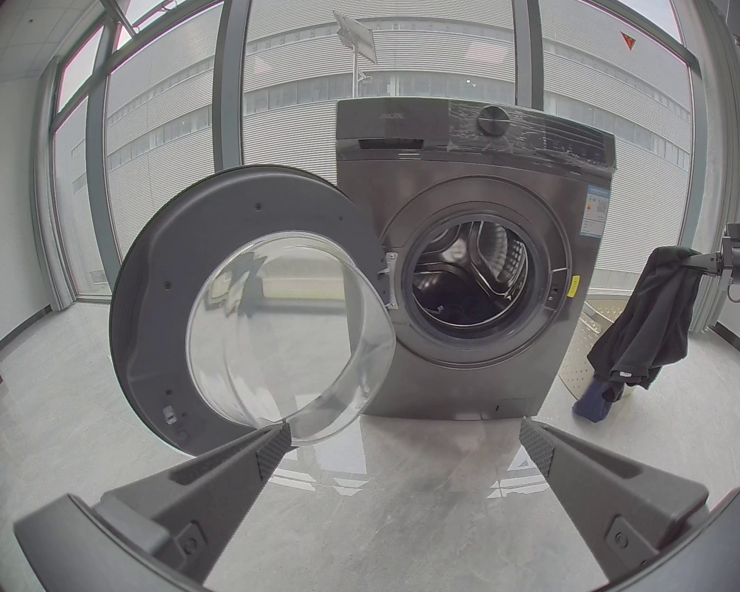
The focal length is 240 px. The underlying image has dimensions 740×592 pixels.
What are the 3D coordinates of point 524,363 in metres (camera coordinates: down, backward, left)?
(0.178, -0.549, -0.403)

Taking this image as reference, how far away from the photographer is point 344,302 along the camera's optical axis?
0.386 m

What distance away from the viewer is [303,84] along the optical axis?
0.943m

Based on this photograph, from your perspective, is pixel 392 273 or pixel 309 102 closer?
pixel 392 273

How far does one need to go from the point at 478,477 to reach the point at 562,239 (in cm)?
62.4

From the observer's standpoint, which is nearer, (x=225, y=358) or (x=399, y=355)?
(x=225, y=358)

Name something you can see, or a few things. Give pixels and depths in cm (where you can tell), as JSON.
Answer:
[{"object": "garment", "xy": [649, 328]}, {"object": "machine", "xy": [476, 253], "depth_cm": 73.8}]

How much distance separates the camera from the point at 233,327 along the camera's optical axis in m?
0.277

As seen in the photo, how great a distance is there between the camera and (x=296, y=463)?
1.922 ft

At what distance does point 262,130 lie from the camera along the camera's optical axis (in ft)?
3.497

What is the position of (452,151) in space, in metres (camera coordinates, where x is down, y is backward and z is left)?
(-0.265, -0.390, -0.143)

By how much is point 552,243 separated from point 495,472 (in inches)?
23.59

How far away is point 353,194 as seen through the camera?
462 mm

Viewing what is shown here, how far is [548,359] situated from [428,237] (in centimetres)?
46.3

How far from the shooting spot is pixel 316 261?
0.344 m

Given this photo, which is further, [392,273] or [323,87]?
[323,87]

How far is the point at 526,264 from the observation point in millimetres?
488

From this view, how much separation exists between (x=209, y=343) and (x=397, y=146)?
429mm
